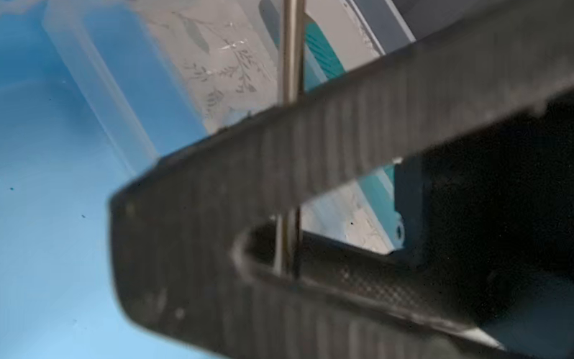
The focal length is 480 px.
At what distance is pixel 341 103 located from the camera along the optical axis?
0.053 m

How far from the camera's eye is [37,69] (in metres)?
0.271

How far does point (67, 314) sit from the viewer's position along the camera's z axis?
0.238 metres

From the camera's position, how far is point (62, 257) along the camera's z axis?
9.79 inches

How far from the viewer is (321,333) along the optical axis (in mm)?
55

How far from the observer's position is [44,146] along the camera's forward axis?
10.50 inches

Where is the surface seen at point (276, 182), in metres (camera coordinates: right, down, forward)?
(-0.001, 0.000, 0.054)

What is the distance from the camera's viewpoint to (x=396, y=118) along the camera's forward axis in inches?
2.07

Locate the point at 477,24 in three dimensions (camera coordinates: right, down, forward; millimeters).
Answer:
(20, -15, 51)

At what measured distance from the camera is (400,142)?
0.053 meters

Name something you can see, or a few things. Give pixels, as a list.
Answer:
- metal shaft (291, 41)
